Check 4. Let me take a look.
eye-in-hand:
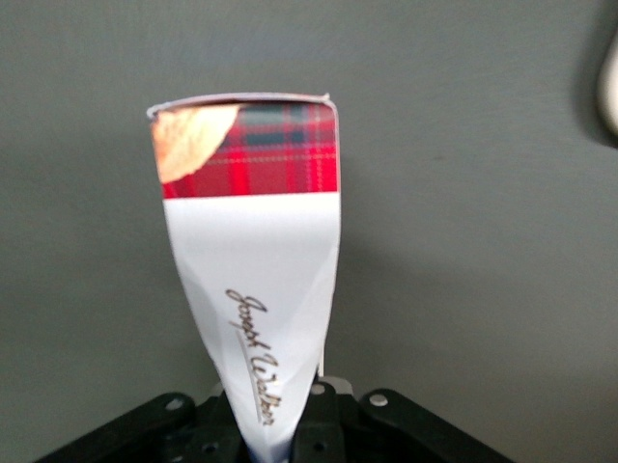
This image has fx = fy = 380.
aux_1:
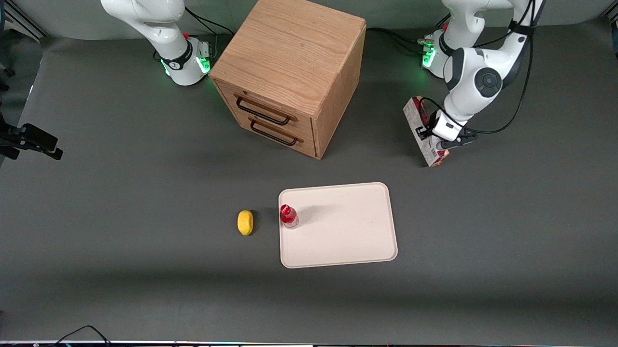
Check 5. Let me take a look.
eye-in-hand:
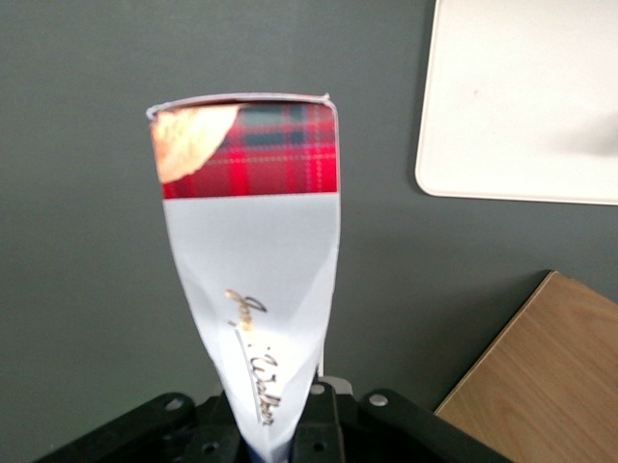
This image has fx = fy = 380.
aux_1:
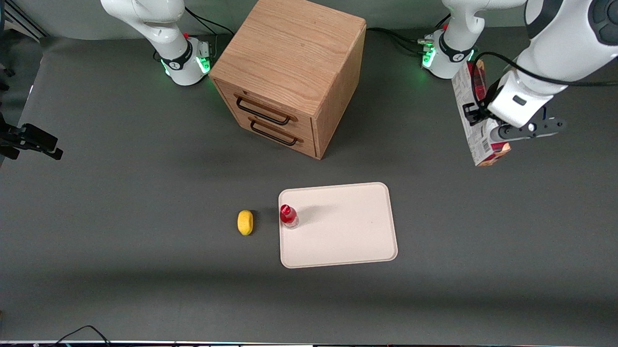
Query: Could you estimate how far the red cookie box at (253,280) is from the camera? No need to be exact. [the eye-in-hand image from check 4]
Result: approx. 9 centimetres
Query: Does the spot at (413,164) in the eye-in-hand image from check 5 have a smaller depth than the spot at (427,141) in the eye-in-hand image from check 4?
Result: no
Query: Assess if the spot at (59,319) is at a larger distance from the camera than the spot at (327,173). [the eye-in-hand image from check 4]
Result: yes
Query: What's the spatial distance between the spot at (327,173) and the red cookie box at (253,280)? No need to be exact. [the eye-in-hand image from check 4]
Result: approx. 3 centimetres
